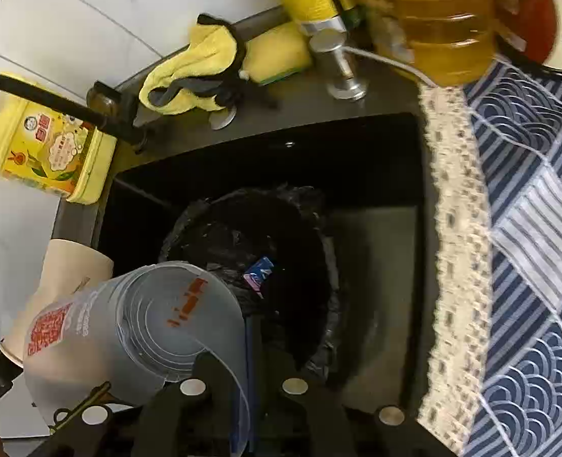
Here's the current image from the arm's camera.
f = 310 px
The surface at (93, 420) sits 2.2 in from the camera.
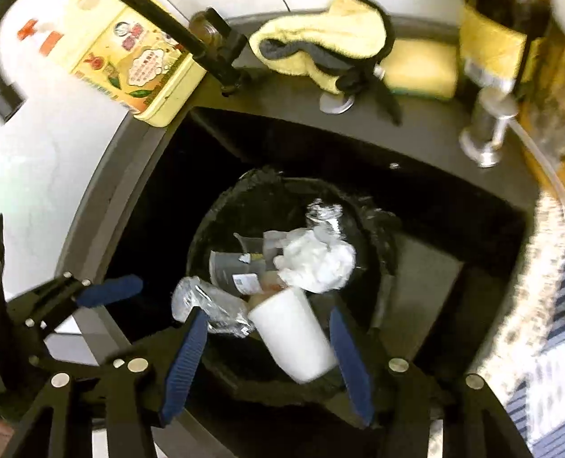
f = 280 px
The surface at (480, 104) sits 5.3 in from the camera.
